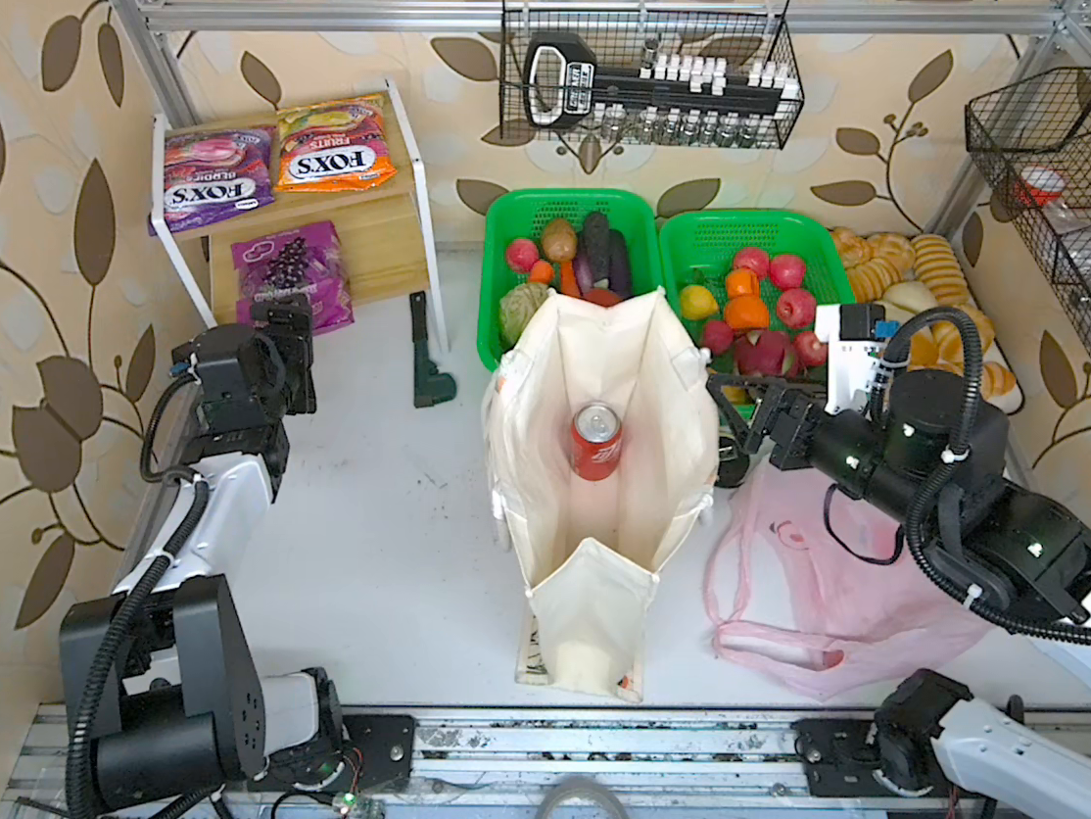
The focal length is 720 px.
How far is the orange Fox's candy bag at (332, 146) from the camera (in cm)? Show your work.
Endpoints: (277, 154), (386, 139)
Real span: about 12.4 cm
Span in pixels = sqrt((386 - 277)^2 + (154 - 139)^2) = 110 px
Depth = focal length * real span / span in pixels = 720 * 12.4 / 110 = 81.2 cm
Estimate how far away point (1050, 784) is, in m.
0.551
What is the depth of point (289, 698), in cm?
61.6
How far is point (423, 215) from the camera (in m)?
0.866
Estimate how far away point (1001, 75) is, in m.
1.003
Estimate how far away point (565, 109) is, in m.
0.877
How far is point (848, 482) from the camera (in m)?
0.560
